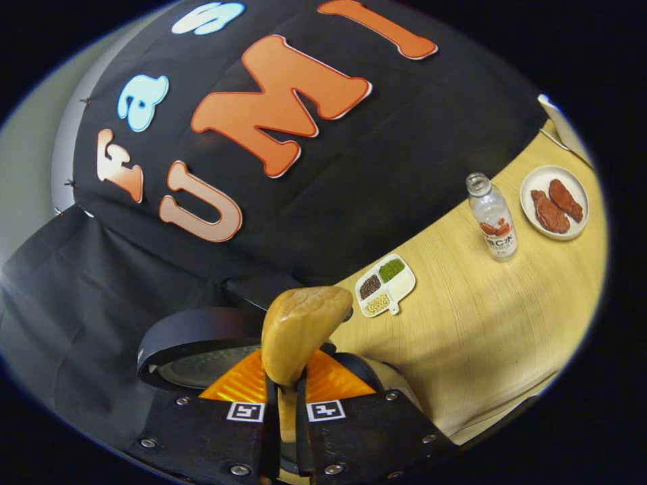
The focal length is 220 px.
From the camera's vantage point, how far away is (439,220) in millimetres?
537

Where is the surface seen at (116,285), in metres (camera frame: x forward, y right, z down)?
(0.621, -0.918, 0.226)

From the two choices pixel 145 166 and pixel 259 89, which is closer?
pixel 259 89

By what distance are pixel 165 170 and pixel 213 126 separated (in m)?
0.232

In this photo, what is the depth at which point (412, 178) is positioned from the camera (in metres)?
0.503

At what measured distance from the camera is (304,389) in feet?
0.270

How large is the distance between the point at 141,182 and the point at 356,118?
0.696m

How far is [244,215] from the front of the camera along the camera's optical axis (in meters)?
0.603

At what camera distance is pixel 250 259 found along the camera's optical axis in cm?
74.0

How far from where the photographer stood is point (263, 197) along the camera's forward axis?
0.562 m

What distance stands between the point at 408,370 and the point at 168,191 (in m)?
0.825

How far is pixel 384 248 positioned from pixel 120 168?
0.965 meters

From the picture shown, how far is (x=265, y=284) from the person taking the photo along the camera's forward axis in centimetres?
85.8

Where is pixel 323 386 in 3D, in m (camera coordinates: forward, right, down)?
(0.086, 0.004, 0.081)

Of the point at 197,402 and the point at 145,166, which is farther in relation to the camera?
the point at 145,166

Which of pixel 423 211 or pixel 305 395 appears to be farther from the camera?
pixel 423 211

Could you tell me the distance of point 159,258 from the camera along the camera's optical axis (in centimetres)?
78.3

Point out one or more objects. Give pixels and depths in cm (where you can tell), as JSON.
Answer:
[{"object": "wooden spoon", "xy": [297, 331], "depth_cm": 8.3}, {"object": "counter", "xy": [490, 330]}]
